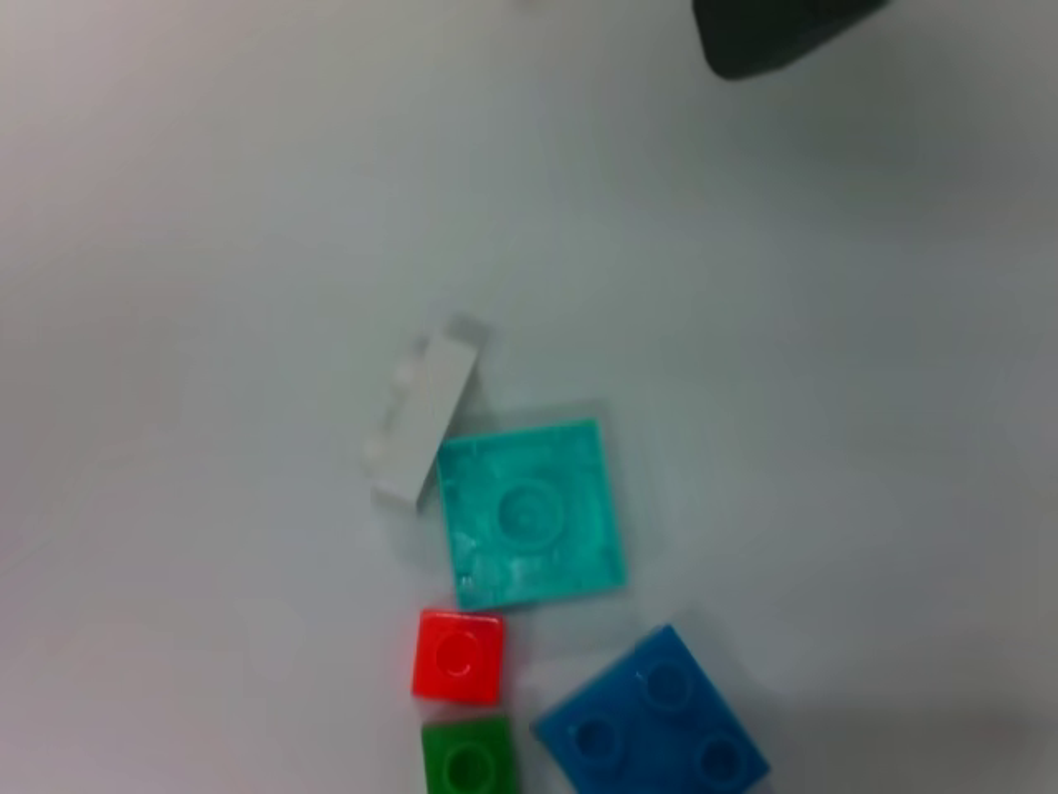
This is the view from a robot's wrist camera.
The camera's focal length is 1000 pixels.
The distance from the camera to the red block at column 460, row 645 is 0.181 m.
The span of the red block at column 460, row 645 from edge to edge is 0.015 m.
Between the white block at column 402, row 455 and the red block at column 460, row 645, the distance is 0.036 m.
